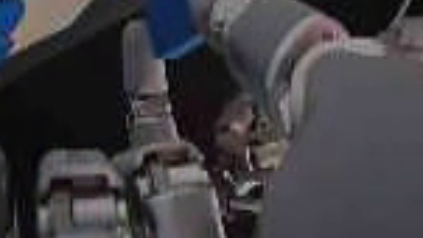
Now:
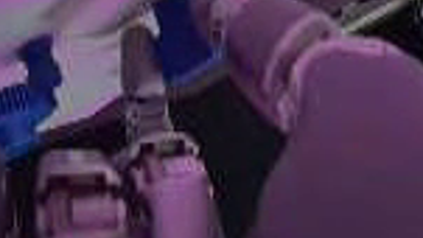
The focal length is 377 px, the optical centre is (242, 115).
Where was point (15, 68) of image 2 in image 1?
out of view
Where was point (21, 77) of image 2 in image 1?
out of view
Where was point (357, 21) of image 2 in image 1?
out of view
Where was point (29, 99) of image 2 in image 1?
out of view
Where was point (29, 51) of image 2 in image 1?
out of view
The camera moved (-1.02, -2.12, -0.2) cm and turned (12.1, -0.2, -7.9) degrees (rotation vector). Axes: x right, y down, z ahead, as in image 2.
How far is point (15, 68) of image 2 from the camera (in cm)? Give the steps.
In image 1: out of view, so can't triangulate
Depth ≈ 14.0 cm
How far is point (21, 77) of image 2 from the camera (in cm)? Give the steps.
In image 1: out of view, so can't triangulate
Depth ≈ 15.2 cm
